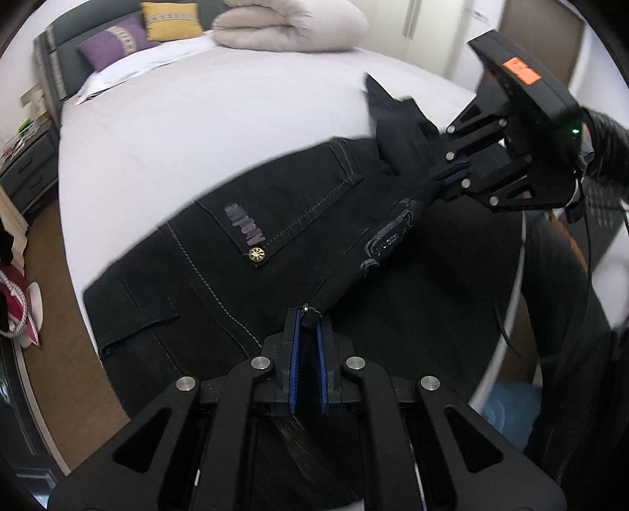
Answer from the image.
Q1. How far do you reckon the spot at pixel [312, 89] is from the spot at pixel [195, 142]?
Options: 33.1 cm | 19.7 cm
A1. 33.1 cm

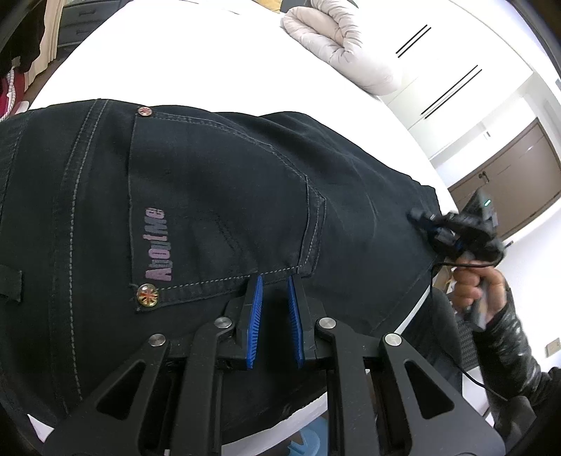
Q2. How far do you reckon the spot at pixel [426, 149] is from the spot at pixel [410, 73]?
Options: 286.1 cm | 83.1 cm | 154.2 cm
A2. 83.1 cm

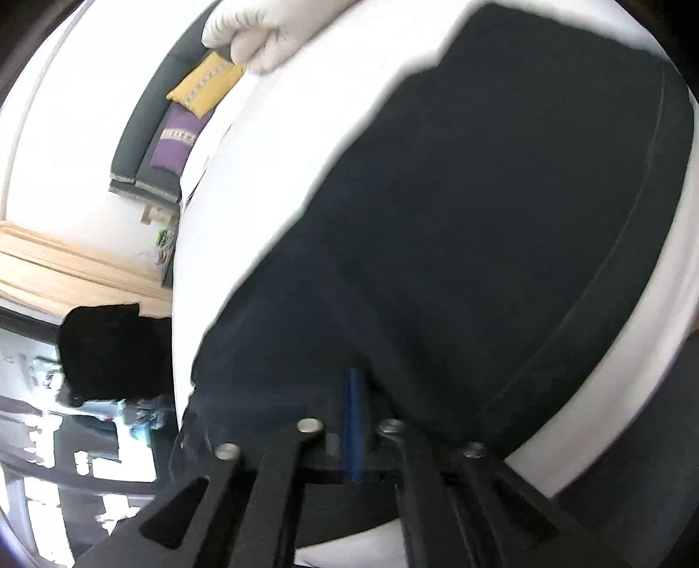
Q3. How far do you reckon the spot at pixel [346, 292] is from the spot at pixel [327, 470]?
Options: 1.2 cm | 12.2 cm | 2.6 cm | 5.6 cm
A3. 12.2 cm

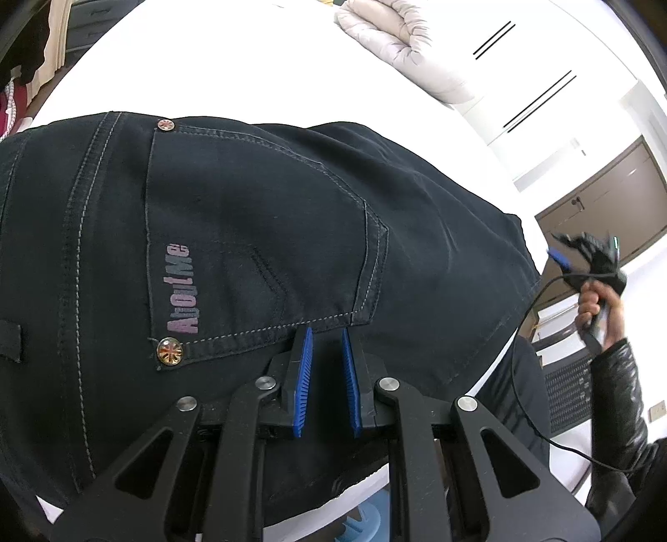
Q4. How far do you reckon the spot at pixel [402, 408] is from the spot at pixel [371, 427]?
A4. 1.1 cm.

